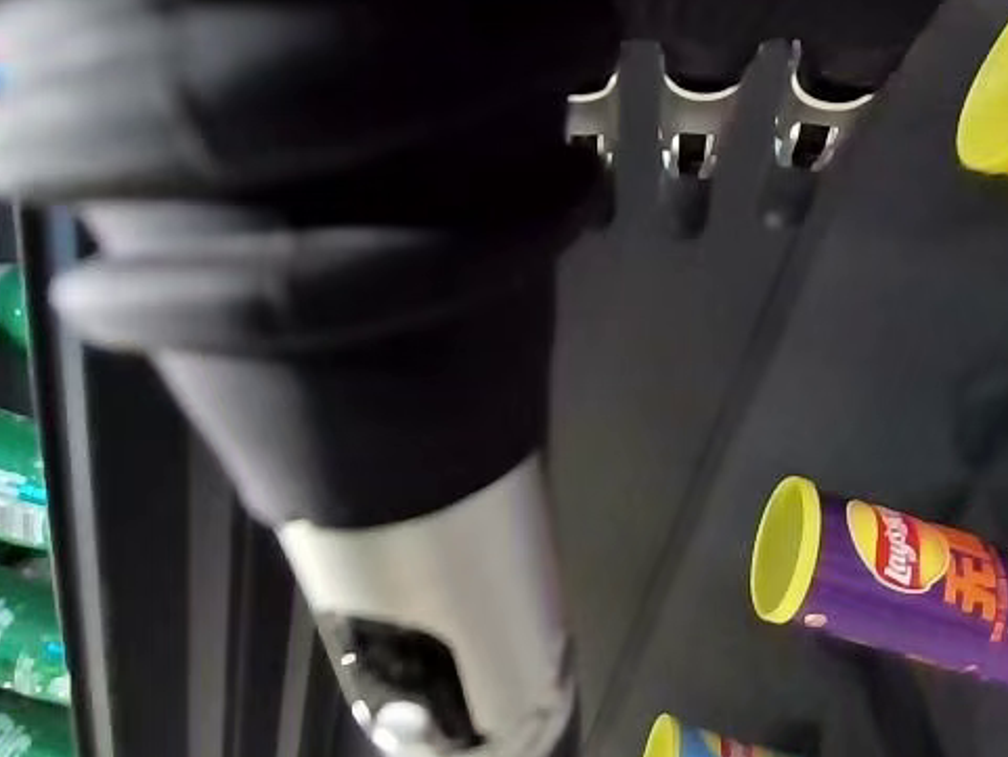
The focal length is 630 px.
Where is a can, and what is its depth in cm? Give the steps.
Location: (877, 577)
Edge pixels: (967, 672), (1001, 547)
Size in pixels = sqrt((1001 - 967)^2 + (672 - 547)^2) = 130 px
True size: about 5.5 cm
Depth = focal length * true size / size in pixels = 630 * 5.5 / 130 = 26.7 cm
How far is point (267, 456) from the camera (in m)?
0.061
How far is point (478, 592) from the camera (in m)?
0.069
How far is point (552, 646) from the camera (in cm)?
7.7
